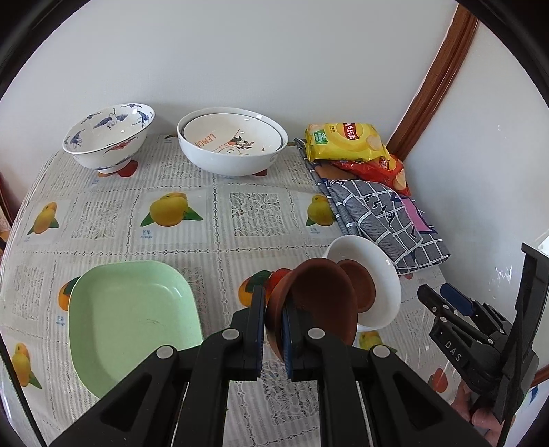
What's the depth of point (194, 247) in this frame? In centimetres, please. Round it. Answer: 26 centimetres.
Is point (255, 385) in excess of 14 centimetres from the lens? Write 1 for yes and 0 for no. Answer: 1
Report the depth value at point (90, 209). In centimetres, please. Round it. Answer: 23 centimetres.
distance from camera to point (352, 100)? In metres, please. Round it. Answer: 0.46 metres.
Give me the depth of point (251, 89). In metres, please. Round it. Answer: 0.39 metres.
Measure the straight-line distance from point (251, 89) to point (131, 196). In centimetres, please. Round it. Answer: 32 centimetres.
